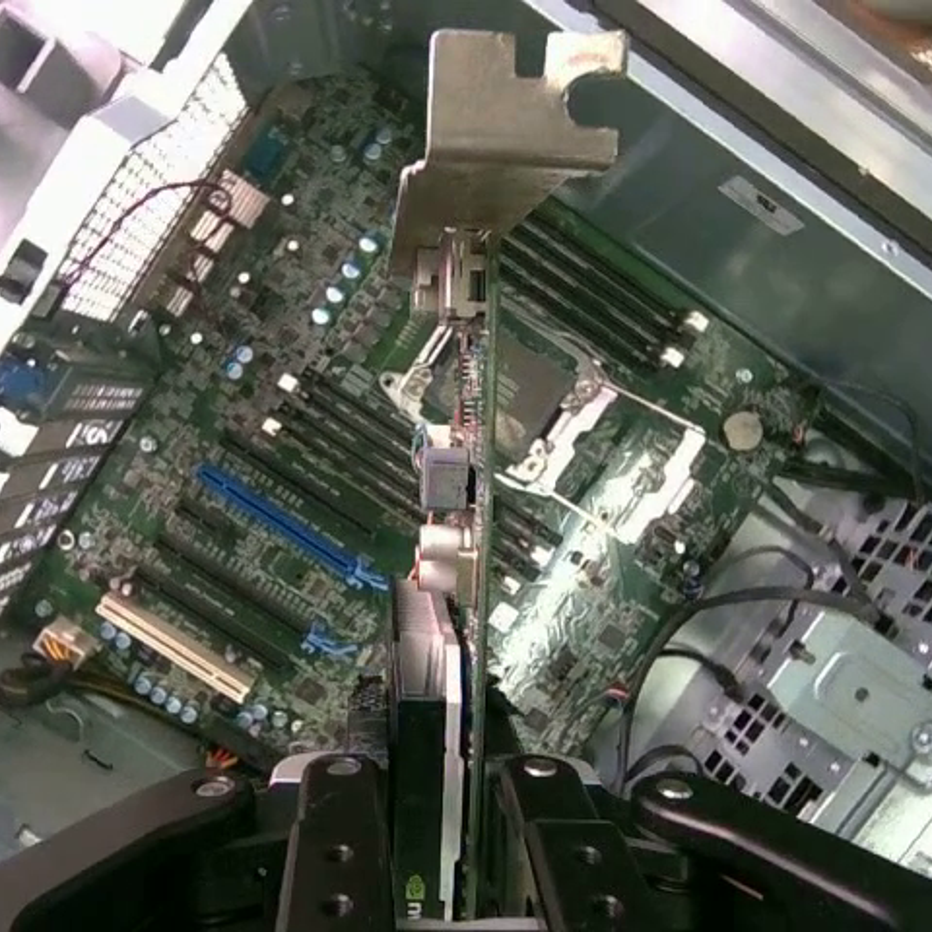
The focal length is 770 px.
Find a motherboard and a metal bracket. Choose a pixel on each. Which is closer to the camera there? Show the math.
Motherboard: at (233, 548), depth: about 38.6 cm
Metal bracket: at (505, 144), depth: about 9.4 cm
Compare the depths: 9.4 < 38.6
Closer: metal bracket
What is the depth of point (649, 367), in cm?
37.6
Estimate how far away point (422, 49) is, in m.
0.311
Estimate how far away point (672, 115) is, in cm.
23.1
